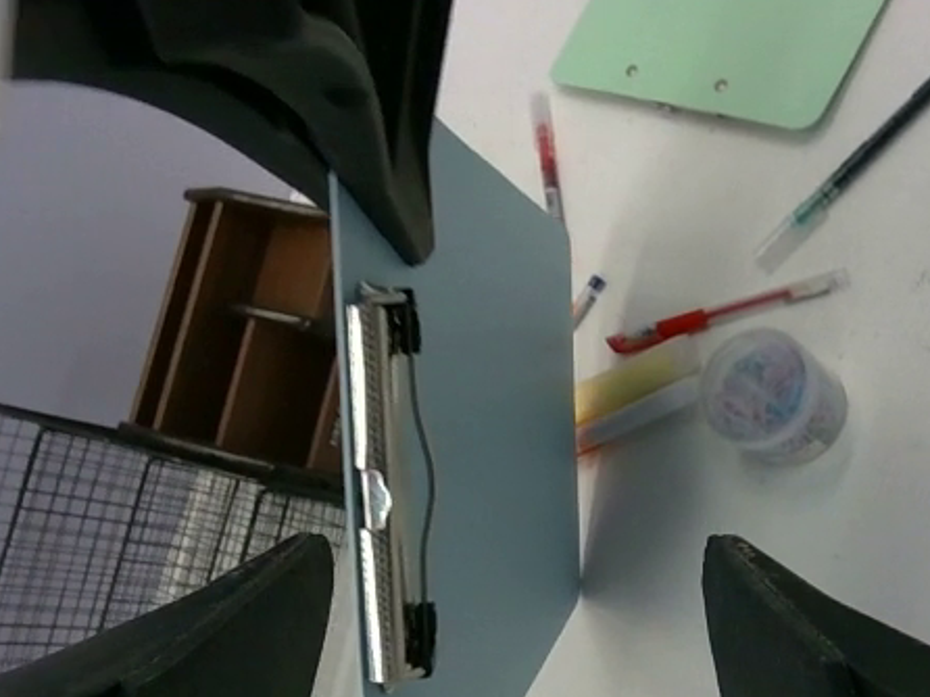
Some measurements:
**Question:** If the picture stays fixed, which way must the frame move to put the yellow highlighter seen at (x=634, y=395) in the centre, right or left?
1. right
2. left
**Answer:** 1.

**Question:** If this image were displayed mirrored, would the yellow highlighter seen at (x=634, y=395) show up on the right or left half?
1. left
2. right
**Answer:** 1.

